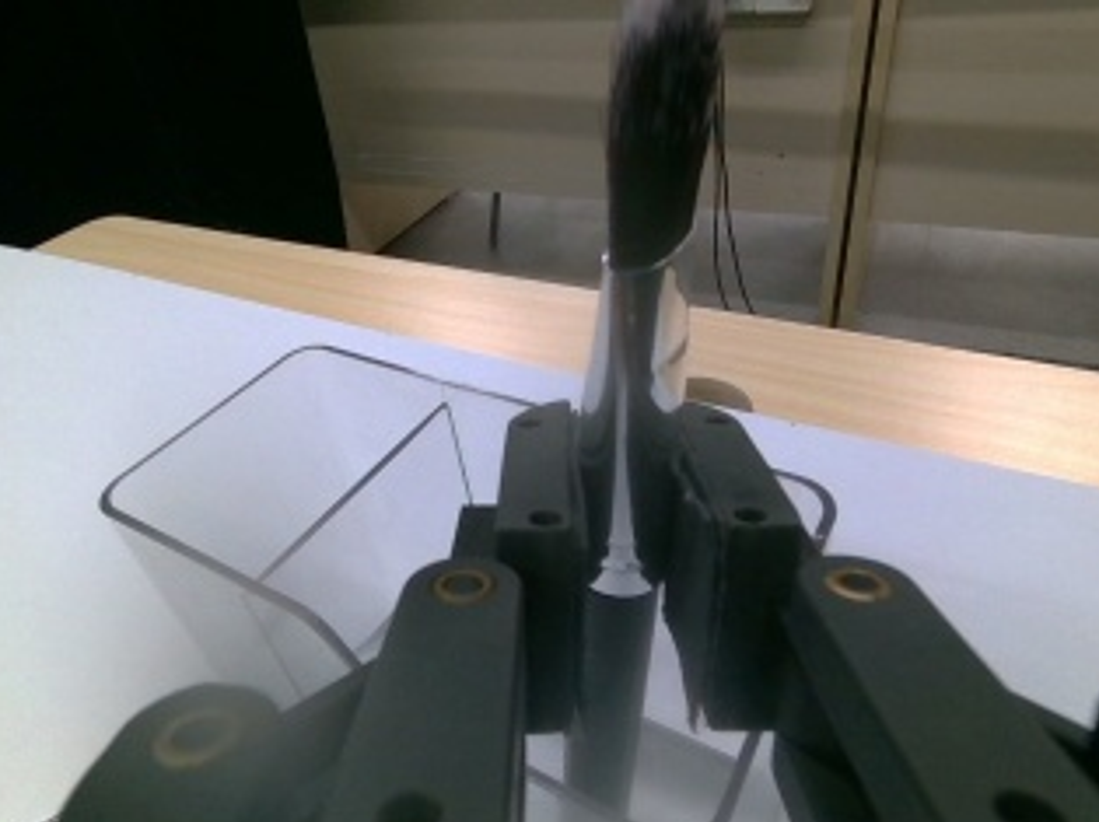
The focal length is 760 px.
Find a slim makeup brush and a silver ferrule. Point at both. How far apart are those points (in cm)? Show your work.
Slim makeup brush: at (663, 78), depth ≈ 7.0 cm
Silver ferrule: at (638, 358), depth ≈ 8.6 cm
Gap across the image ≈ 2.5 cm
Depth gap = 8.6 - 7.0 = 1.6 cm
Distance = √(gap across the image² + depth gap²) = √(2.5² + 1.6²) = 3.0 cm
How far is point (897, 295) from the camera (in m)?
1.58
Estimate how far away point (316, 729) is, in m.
0.06
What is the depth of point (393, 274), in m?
0.48
